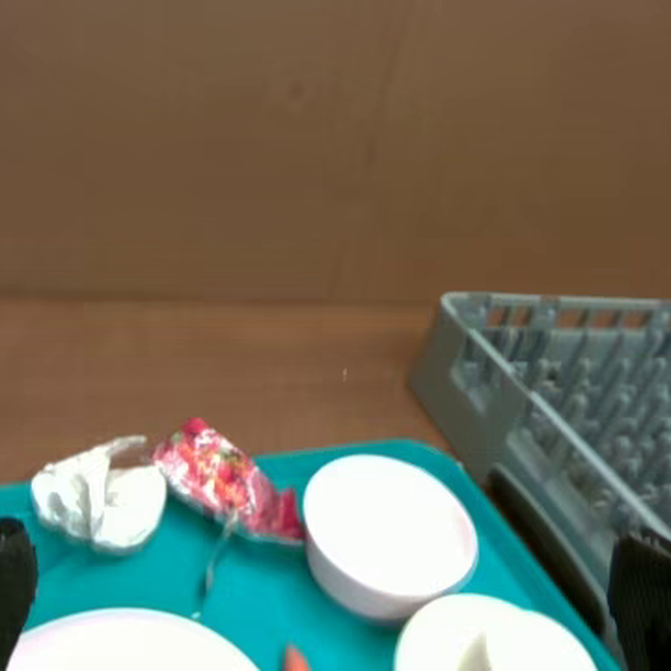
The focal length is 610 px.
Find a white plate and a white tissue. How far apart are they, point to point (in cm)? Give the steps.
White plate: pixel (109, 640), depth ≈ 33.0 cm
White tissue: pixel (95, 502), depth ≈ 36.6 cm
Difference in the image plane ≈ 6.9 cm
Depth difference = 36.6 - 33.0 = 3.6 cm
Total distance = sqrt(difference in the image plane^2 + depth difference^2) = sqrt(6.9^2 + 3.6^2) = 7.8 cm
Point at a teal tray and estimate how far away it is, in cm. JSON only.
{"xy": [271, 608], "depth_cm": 38.8}
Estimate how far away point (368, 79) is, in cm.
62.5
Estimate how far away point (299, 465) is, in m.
0.496
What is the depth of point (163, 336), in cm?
62.7
